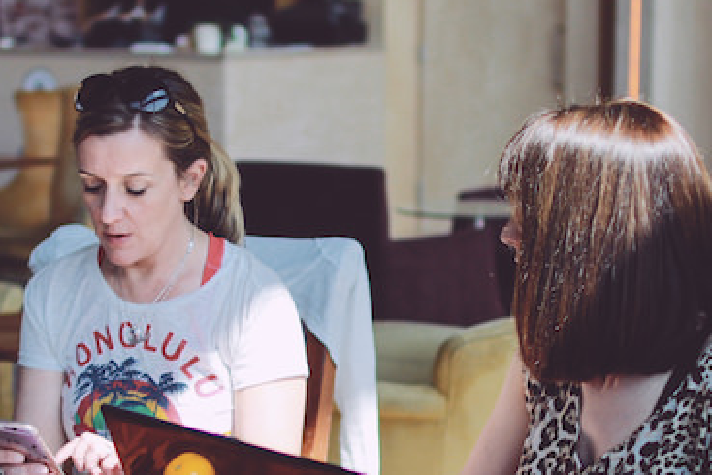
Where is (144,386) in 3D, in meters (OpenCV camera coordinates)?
(-0.31, 0.22, 2.50)

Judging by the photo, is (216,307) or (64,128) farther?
(64,128)

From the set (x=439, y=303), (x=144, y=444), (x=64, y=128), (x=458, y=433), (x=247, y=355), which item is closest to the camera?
(x=144, y=444)

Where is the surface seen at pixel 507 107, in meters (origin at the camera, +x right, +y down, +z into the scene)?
(0.93, -0.79, 10.46)

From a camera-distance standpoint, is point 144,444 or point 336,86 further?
point 336,86

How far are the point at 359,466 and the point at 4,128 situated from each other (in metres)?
6.96

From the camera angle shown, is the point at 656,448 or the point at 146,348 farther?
the point at 146,348

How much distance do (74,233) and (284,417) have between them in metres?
0.61

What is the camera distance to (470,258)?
204 inches

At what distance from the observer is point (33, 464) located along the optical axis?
220 cm

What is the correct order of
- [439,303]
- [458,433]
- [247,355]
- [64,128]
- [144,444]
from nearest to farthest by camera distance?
[144,444]
[247,355]
[458,433]
[439,303]
[64,128]

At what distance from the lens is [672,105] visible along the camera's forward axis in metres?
8.64

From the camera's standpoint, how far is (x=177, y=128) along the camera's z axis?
100 inches

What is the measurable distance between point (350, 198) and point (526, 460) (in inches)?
113

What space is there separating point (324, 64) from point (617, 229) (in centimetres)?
770

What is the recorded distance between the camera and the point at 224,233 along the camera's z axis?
2.70 m

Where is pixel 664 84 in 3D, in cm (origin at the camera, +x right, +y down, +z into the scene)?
(152, -76, 847)

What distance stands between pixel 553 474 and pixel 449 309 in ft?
10.7

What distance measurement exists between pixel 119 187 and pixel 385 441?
5.26ft

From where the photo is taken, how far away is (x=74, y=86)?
8772mm

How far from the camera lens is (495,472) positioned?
206 cm

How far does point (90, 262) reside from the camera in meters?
2.60

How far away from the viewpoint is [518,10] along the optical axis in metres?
10.3
